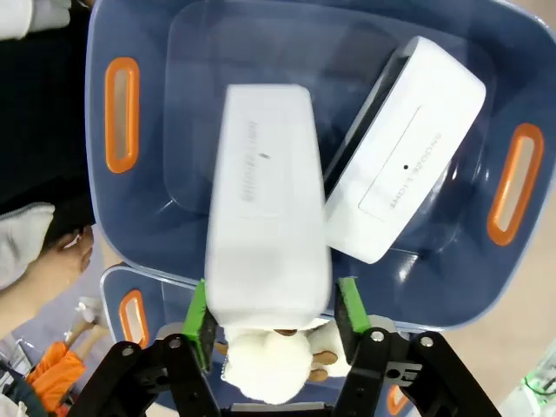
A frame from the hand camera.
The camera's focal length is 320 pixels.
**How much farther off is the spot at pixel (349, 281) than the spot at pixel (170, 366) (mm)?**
52 millimeters

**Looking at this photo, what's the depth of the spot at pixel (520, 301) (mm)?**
265 millimeters

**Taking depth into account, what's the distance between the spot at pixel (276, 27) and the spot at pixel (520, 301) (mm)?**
364 millimeters

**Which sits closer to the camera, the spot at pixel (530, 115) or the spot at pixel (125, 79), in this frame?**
The spot at pixel (530, 115)

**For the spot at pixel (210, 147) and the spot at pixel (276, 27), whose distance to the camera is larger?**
The spot at pixel (210, 147)

